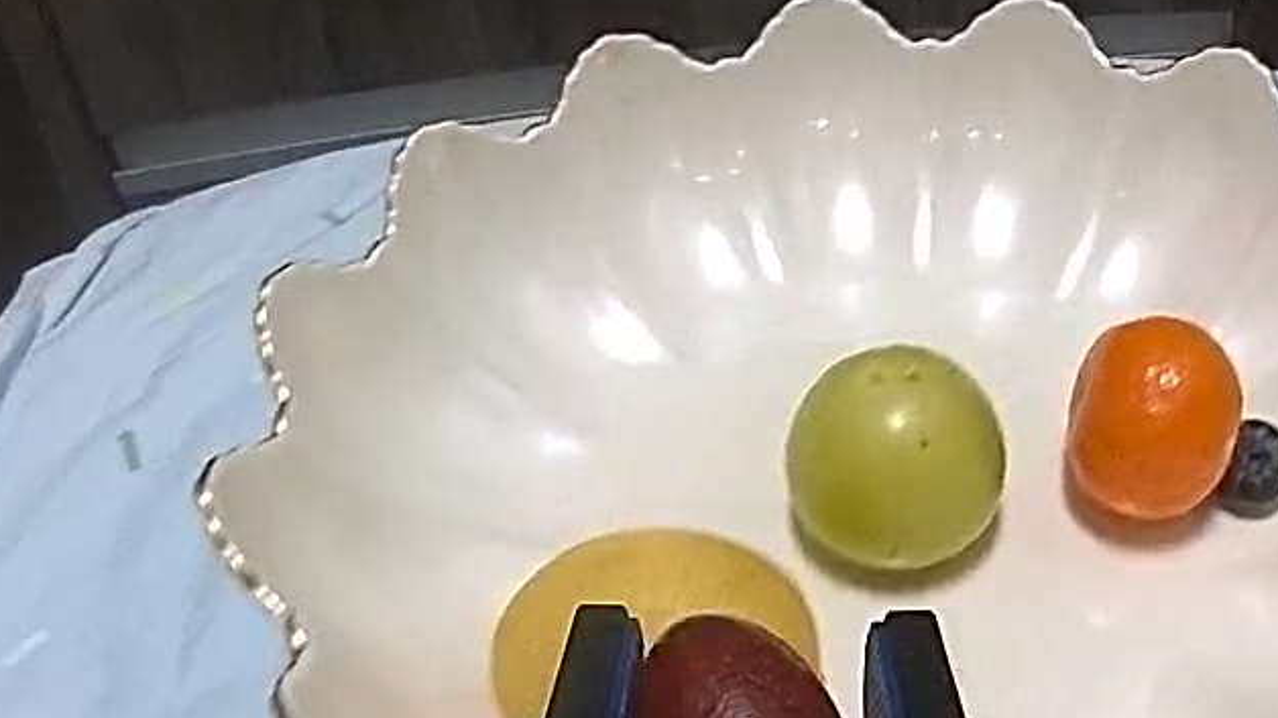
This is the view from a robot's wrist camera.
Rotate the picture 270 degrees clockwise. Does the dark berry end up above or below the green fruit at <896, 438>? Above.
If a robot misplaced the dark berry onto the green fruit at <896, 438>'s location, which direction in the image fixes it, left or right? Right.
